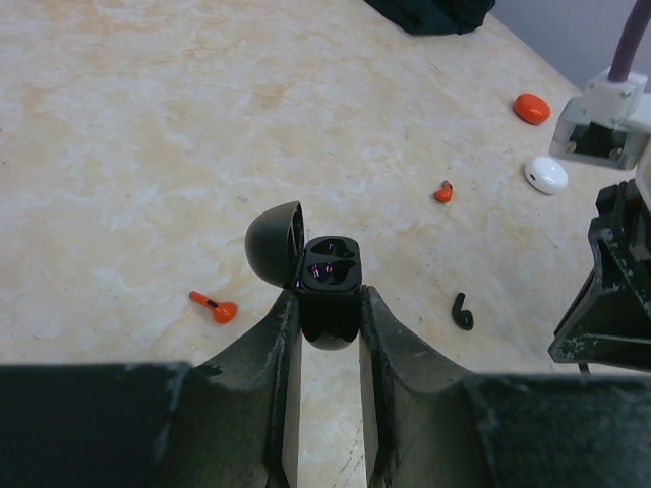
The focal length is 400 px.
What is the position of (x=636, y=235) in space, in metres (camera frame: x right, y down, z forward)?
(0.156, -0.005, 0.200)

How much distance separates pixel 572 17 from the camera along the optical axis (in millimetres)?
686

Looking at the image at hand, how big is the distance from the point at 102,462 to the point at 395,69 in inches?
21.29

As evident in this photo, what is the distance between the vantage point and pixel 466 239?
14.48 inches

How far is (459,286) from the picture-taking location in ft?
1.09

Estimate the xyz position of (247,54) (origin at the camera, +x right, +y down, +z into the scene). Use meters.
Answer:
(-0.090, -0.206, 0.428)

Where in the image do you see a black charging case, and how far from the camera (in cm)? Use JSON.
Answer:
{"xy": [331, 272], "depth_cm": 12.9}

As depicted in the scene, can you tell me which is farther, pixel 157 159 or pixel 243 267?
pixel 157 159

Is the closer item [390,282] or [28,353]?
[28,353]

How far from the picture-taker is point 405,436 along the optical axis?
0.201 ft

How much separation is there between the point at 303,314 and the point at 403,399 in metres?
0.07

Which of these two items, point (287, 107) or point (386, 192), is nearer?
point (386, 192)

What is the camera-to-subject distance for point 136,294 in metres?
0.25

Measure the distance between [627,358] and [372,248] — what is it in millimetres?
185

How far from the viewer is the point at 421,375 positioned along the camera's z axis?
7.2 centimetres

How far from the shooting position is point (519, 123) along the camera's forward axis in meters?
0.52

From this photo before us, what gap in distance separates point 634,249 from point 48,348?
317 millimetres

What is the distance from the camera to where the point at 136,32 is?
39.3 centimetres

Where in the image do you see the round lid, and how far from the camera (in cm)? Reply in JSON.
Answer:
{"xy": [273, 245], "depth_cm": 12.3}
